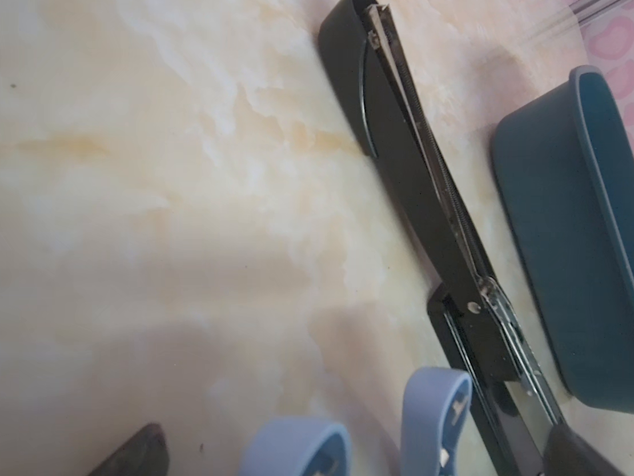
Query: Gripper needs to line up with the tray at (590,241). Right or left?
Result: Right
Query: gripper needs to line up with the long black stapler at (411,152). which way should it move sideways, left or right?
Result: Right
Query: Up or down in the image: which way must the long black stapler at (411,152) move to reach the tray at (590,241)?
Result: Down
